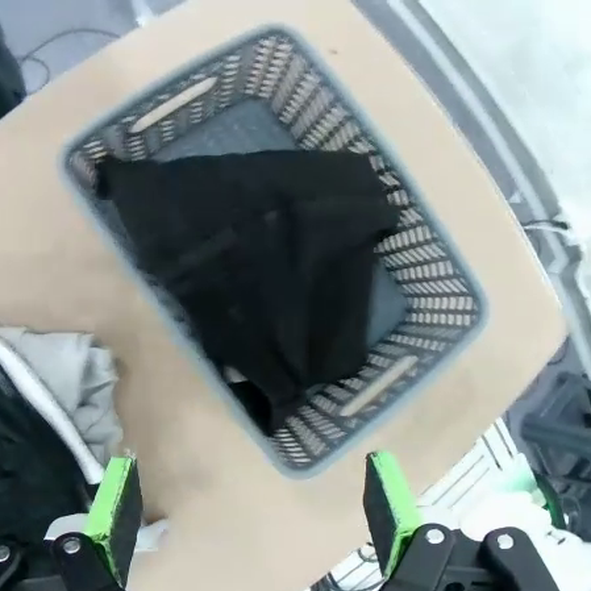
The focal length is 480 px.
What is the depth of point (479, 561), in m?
0.09
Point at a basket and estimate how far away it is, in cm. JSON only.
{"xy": [261, 92], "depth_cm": 43.9}
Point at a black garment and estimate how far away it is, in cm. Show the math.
Pixel: (258, 240)
Edges: (180, 303), (371, 164)
Apparent span = sqrt((371 - 180)^2 + (303 - 164)^2) = 236 px
True span: about 17.1 cm
Distance from the camera = focal length * true span / apparent span = 480 * 17.1 / 236 = 34.8 cm
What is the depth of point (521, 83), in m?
1.27
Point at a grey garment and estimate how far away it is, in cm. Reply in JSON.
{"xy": [77, 369], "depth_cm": 39.2}
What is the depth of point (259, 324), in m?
0.35
